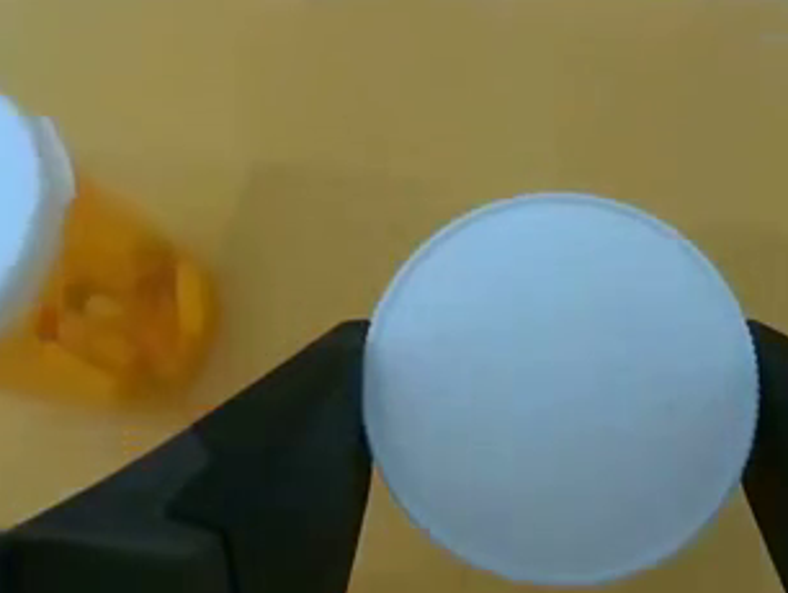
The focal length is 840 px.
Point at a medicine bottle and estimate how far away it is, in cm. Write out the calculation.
Position in the image: (565, 388)
Endpoints: (561, 194), (561, 583)
Apparent size = 583 - 194 = 389 px
True size ≈ 4.4 cm
Distance = focal length × true size / apparent size = 840 × 4.4 / 389 = 9.5 cm
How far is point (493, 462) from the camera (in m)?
0.093
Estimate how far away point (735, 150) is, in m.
0.175
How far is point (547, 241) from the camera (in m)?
0.099
